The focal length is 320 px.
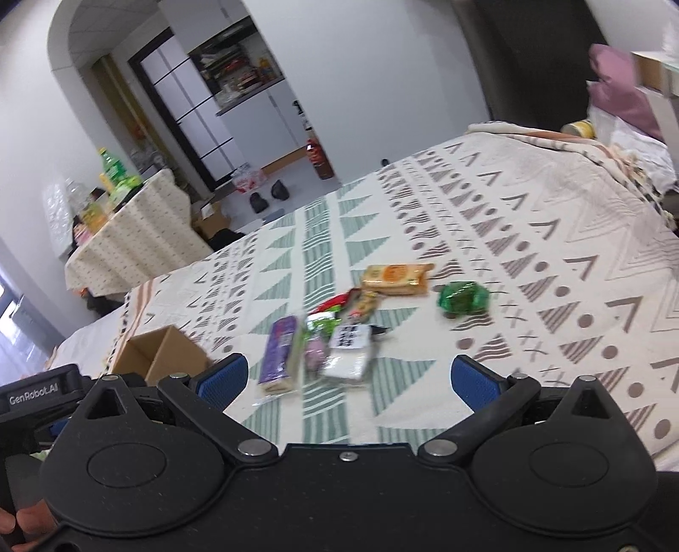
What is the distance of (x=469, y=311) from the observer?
322 millimetres

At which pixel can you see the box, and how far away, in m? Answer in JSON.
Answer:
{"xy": [170, 355], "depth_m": 0.372}

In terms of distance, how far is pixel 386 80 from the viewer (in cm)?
133.7

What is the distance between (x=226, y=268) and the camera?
70.8 centimetres

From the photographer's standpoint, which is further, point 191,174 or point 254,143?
point 191,174

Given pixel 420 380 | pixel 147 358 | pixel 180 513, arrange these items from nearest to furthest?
pixel 180 513, pixel 420 380, pixel 147 358

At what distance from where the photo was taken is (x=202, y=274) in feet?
2.454

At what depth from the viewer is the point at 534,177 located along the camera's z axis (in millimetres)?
417

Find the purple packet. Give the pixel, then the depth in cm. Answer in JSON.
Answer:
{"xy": [280, 353], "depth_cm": 37.5}

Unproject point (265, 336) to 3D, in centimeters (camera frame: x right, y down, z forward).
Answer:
(-12.3, 8.5, 45.5)

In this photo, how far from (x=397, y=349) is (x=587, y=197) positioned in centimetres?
32.4

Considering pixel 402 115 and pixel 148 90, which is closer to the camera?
pixel 402 115

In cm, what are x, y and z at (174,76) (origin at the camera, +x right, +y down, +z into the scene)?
(-179.6, -209.3, 240.2)

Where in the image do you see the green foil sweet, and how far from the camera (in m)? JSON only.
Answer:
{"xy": [463, 299], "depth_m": 0.314}

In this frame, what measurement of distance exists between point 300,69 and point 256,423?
1.510 metres

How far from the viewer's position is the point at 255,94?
229.4 cm

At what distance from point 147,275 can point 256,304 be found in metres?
0.676

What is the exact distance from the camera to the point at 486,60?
54.8 cm

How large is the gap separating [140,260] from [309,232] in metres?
0.686

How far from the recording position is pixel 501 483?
0.139 ft
